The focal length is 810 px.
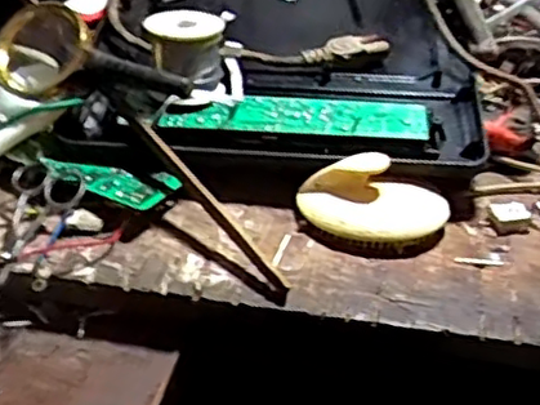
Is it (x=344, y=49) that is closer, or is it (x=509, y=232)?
(x=509, y=232)

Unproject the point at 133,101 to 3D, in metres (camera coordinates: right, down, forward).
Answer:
(-0.092, -0.068, 0.548)

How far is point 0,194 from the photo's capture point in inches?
20.20

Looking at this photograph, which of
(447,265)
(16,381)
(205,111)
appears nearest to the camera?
(16,381)

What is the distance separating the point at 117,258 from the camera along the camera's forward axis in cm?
47.6

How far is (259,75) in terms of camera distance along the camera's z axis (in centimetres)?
57.9

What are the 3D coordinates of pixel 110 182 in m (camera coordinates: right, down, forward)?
(-0.099, -0.012, 0.501)

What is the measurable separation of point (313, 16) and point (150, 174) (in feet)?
1.582

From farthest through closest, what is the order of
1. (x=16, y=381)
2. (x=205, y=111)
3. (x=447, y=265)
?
(x=205, y=111) → (x=447, y=265) → (x=16, y=381)

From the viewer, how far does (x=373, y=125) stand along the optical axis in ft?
1.763

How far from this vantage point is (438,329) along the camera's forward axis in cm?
44.1

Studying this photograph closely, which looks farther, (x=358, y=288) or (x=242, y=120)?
(x=242, y=120)

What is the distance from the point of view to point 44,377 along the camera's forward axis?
442 mm

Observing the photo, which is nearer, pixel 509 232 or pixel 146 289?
pixel 146 289

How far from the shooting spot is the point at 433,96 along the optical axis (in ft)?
1.897

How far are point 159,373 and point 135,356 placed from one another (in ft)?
0.059

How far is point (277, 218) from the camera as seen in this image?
1.679ft

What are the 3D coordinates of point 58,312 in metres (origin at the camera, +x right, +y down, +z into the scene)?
(-0.125, 0.065, 0.478)

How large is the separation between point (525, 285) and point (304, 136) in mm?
167

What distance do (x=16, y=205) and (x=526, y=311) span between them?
31.1 centimetres

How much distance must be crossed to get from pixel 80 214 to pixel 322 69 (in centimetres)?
20.5

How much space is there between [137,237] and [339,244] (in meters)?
0.123

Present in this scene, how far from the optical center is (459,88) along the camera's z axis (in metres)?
0.578
